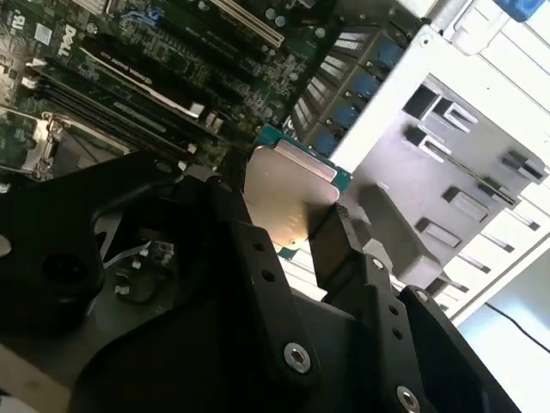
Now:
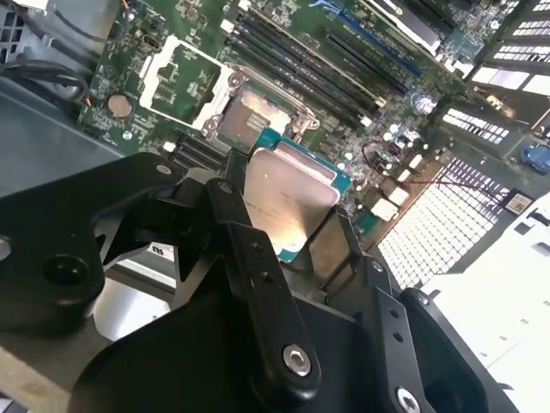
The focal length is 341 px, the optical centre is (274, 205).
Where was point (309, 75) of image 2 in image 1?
[126, 123]
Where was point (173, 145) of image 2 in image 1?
[5, 188]
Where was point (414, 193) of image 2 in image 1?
hidden
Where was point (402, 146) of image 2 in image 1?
hidden
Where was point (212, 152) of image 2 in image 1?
hidden
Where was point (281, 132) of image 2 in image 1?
hidden
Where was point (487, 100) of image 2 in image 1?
hidden
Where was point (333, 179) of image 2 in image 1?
moved
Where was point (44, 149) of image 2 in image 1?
out of view
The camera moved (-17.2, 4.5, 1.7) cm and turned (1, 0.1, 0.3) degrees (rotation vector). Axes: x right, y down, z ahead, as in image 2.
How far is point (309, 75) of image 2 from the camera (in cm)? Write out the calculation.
Match in image 1: (126, 123)
Lens distortion: small
With the camera's turn undone = (126, 123) rotated by (-1, -0.1, -0.3) degrees = (125, 130)
Parallax in x = 125 - 309 = -184 px
Pixels from centre = 125 - 274 = -149 px
Depth = (focal length * move right - pixels from centre * move ahead) / parallax = (341 * (-17.2) - (-149) * 1.7) / (-184) = (-5865.2 - (-253.3)) / (-184) = -5611.9 / (-184) = 30.5 cm
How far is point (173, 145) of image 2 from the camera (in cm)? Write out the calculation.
Match in image 1: (5, 188)
Lens distortion: small
With the camera's turn undone = (5, 188) rotated by (-1, -0.1, -0.3) degrees = (4, 195)
Parallax in x = 4 - 173 = -169 px
Pixels from centre = 4 - 274 = -270 px
Depth = (focal length * move right - pixels from centre * move ahead) / parallax = (341 * (-17.2) - (-270) * 1.7) / (-169) = (-5865.2 - (-459)) / (-169) = -5406.2 / (-169) = 32.0 cm
